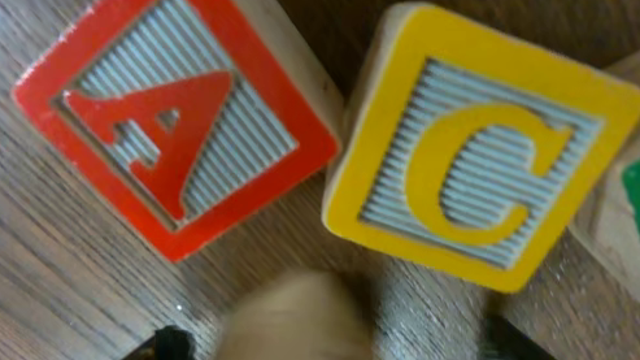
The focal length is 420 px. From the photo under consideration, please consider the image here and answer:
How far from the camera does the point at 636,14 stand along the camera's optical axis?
7.1 cm

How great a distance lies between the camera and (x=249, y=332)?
91mm

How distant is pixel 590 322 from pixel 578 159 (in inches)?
2.59

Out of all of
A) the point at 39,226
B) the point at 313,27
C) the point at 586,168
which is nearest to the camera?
the point at 586,168

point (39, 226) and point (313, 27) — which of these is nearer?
point (313, 27)

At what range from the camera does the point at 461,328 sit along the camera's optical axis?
98 mm

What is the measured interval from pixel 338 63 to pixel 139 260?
64mm

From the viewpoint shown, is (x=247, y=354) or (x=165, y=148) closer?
(x=165, y=148)

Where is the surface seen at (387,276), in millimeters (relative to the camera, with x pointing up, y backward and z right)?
(-22, -94, 15)

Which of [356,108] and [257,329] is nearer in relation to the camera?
[356,108]

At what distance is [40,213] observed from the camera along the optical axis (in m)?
0.10

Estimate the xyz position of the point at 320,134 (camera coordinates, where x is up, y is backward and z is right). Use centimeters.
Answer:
(0.5, -5.1, 0.0)

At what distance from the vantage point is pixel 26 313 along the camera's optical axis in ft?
0.35

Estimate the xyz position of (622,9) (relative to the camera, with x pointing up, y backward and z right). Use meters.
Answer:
(0.028, -0.071, 0.051)

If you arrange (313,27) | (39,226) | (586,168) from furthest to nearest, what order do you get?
(39,226) > (313,27) > (586,168)

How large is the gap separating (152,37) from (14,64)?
53 millimetres

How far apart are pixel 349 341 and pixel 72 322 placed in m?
0.07

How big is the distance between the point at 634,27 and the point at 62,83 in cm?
8.8

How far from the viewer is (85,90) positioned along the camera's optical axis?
0.05m

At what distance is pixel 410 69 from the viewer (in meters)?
0.05

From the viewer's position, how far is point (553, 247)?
89mm

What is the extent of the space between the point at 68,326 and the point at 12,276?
0.72 inches

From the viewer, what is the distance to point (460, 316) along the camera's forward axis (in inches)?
3.84
